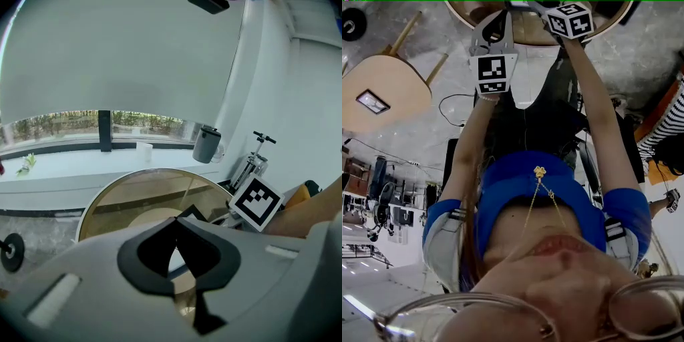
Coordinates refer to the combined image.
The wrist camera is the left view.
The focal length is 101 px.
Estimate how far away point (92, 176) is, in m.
0.449
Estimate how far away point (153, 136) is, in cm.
90.9
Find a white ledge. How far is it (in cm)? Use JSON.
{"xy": [83, 170], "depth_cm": 44.1}
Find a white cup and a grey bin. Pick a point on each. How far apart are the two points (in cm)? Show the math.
White cup: at (143, 149), depth ≈ 62.1 cm
Grey bin: at (206, 143), depth ≈ 78.8 cm
Difference across the image ≈ 45.3 cm
Depth difference = 78.8 - 62.1 = 16.7 cm
Total distance = √(difference across the image² + depth difference²) = √(45.3² + 16.7²) = 48.3 cm
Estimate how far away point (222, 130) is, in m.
0.880
